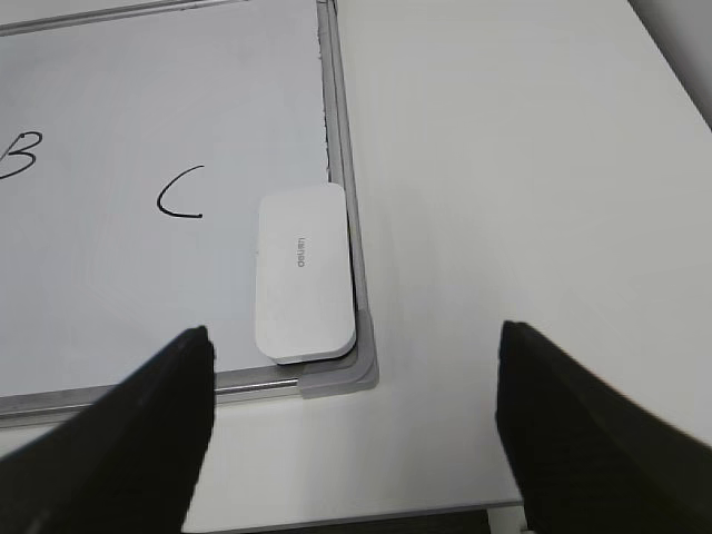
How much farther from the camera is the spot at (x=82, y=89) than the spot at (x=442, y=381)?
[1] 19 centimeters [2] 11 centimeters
1
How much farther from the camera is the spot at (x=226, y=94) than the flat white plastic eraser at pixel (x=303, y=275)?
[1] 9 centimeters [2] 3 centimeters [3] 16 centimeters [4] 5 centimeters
3
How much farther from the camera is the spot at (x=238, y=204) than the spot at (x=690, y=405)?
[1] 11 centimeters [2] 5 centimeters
1
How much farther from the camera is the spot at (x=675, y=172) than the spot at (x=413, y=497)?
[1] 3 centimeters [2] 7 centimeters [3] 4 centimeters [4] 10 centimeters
4
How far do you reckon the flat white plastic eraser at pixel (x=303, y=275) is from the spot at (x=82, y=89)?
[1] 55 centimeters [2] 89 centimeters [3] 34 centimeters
3
